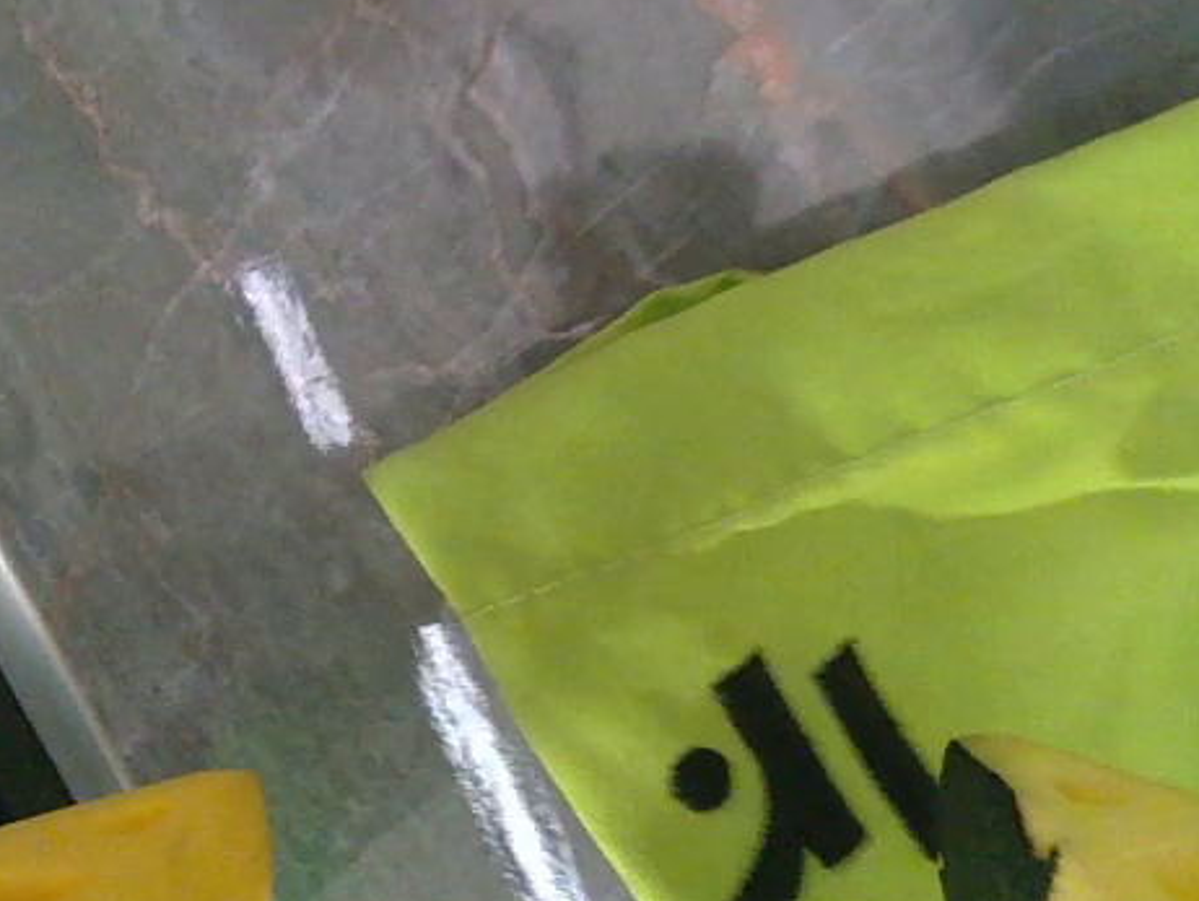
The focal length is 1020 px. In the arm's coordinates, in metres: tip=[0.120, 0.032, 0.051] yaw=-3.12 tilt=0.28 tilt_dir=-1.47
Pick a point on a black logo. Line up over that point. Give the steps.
Black logo: pixel (803, 790)
Where the gripper would land: (603, 705)
Gap right in the picture ~ 0.022 m
Gap up in the picture ~ -0.009 m
Picture right, in the arm's axes = (cos(yaw), sin(yaw)) = (cos(-3.12), sin(-3.12)) = (-1.000, -0.022)
Picture up, in the arm's axes = (-sin(yaw), cos(yaw)) = (0.022, -1.000)
Move = gap right * picture right + gap up * picture up = 0.022 * (-1.000, -0.022) + (-0.009) * (0.022, -1.000) = (-0.022, 0.009) m
Target = tip + move = (0.120, 0.032) + (-0.022, 0.009) = (0.098, 0.041) m
Length of the move = sqrt((-0.022)**2 + 0.009**2) = 0.024 m
Already lined up (within 0.02 m)? 0.024 >= 0.02, so no
